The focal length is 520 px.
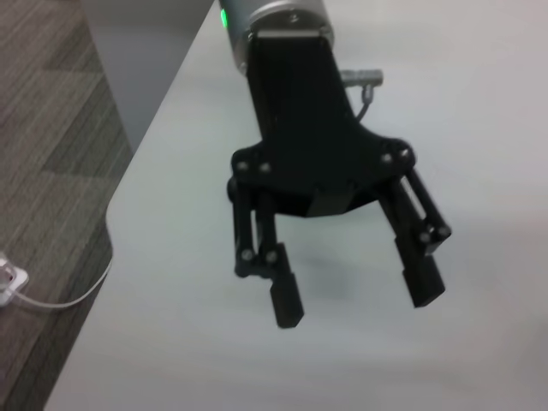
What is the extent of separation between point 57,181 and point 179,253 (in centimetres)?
125.9

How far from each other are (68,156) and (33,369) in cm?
66.2

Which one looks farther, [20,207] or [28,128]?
[28,128]

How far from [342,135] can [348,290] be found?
0.437 ft

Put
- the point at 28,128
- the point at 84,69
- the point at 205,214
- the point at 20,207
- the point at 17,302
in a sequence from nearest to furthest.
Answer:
the point at 205,214, the point at 17,302, the point at 20,207, the point at 28,128, the point at 84,69

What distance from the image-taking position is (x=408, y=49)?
52.9 cm

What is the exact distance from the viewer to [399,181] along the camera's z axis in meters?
0.24

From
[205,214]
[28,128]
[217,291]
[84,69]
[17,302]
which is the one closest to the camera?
[217,291]

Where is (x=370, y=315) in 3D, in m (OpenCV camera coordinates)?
(0.057, 0.069, 0.329)

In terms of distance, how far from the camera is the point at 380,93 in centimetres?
48.1

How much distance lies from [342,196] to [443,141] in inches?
9.40

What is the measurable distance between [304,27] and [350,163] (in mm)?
90

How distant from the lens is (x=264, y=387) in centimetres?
30.0

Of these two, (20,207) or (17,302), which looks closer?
(17,302)

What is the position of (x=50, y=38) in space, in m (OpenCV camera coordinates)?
(-0.870, -0.641, 1.992)

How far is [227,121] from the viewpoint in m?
0.46

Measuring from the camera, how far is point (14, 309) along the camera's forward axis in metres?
1.23

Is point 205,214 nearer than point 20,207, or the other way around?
point 205,214

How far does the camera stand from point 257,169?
0.23 meters

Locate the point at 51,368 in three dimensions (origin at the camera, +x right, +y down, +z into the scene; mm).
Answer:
(-494, 351, 1134)

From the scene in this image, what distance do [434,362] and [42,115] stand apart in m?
1.67

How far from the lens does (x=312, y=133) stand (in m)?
0.24

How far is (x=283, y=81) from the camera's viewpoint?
10.19 inches
